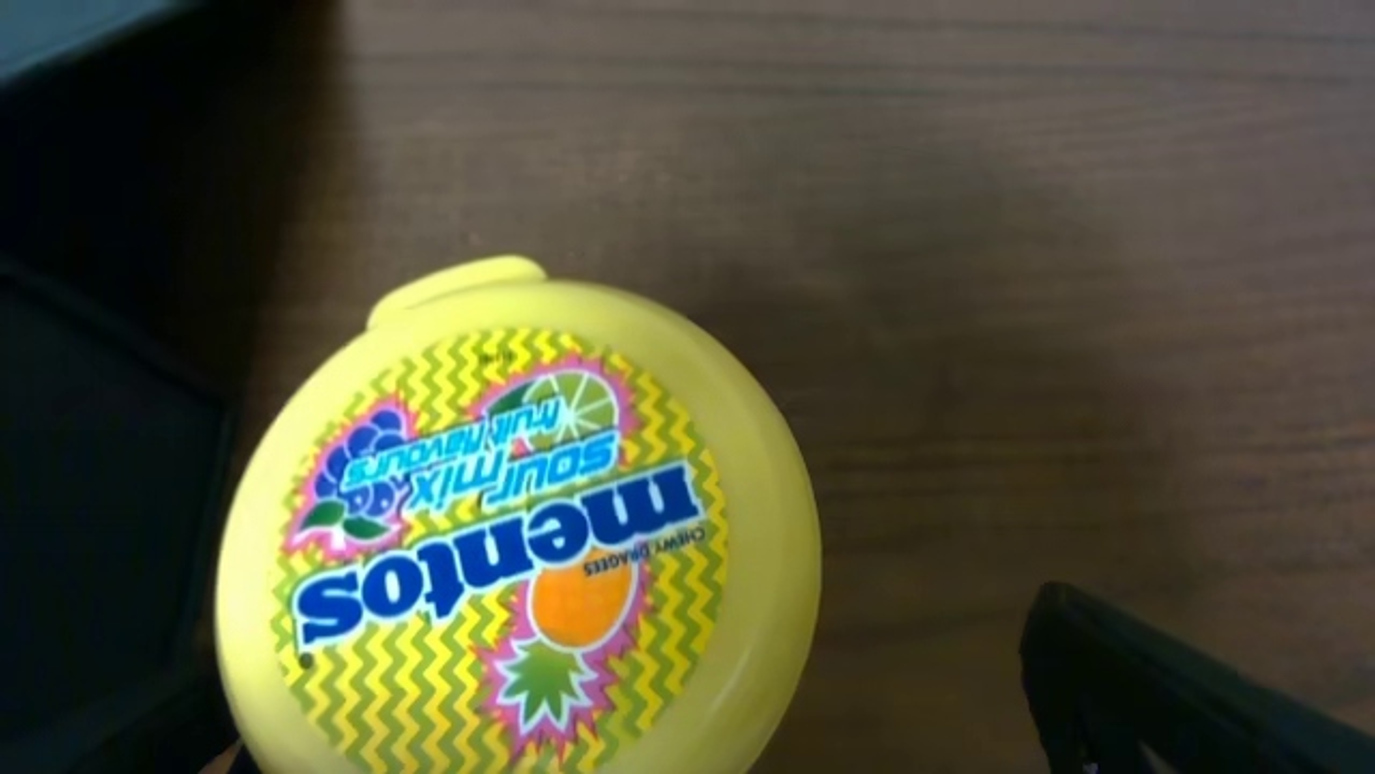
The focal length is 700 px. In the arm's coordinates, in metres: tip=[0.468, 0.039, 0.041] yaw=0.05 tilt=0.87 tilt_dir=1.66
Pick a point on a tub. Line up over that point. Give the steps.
Tub: pixel (529, 560)
Spot straight below the gripper: (679, 640)
Gap right in the picture ~ -0.011 m
Gap up in the picture ~ 0.003 m
Picture right, in the arm's axes = (cos(yaw), sin(yaw)) = (cos(0.05), sin(0.05)) = (0.999, 0.050)
Picture up, in the arm's axes = (-sin(yaw), cos(yaw)) = (-0.050, 0.999)
Move = gap right * picture right + gap up * picture up = -0.011 * (0.999, 0.050) + 0.003 * (-0.050, 0.999) = (-0.011, 0.002) m
New position = tip + move = (0.468, 0.039) + (-0.011, 0.002) = (0.457, 0.041) m
Distance to move = sqrt((-0.011)**2 + 0.002**2) = 0.011 m
Lined up before the move (within 0.02 m)? 0.011 < 0.02, so yes
